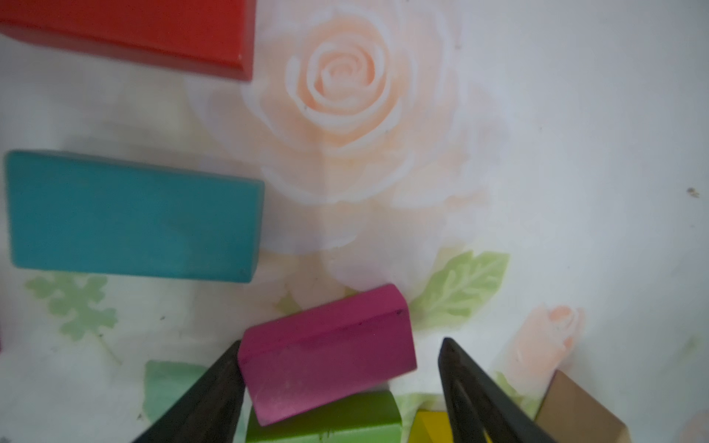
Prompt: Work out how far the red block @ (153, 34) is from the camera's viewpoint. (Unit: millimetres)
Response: It's 64mm away.

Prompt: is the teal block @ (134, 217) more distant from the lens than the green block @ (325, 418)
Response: no

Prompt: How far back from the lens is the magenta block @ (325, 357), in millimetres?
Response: 89mm.

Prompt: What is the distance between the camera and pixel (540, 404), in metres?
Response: Depth: 0.133m.

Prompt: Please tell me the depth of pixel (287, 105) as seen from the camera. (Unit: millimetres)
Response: Estimated at 84mm.

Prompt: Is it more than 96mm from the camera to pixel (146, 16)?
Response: no

